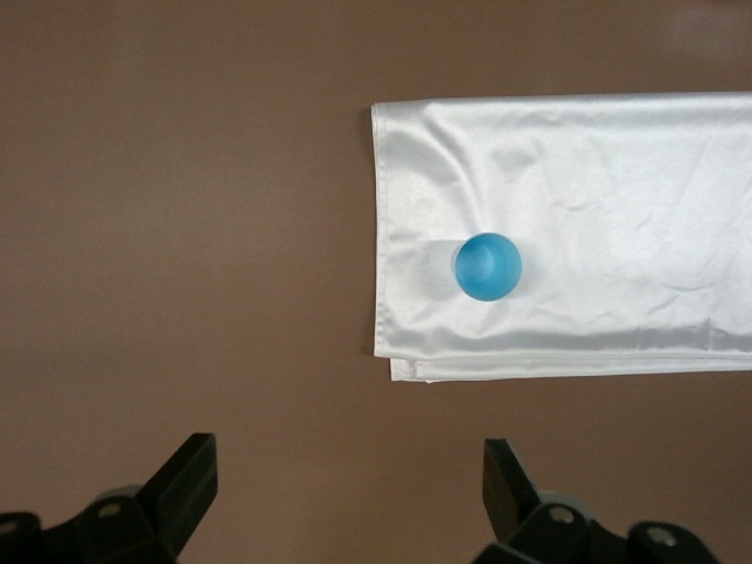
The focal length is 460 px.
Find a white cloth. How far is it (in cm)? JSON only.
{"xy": [619, 194], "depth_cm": 57.2}
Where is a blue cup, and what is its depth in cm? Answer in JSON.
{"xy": [487, 263], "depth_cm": 49.0}
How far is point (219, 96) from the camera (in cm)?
55.7
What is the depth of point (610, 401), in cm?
60.1
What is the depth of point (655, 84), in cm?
55.8
